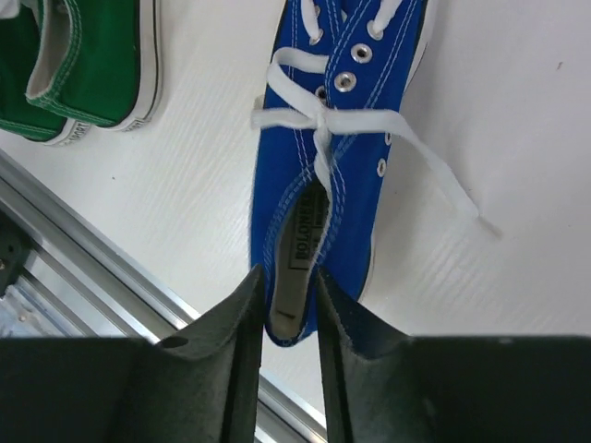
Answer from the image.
to get centred horizontally in the frame, the green sneaker at pixel column 97, row 76 needs to go right.
Which way the green sneaker at pixel column 97, row 76 moves to reach the blue sneaker at pixel column 345, row 60, left or right in the image: right.
the green sneaker at pixel column 97, row 76 is the destination; in depth from the camera, the blue sneaker at pixel column 345, row 60 goes farther
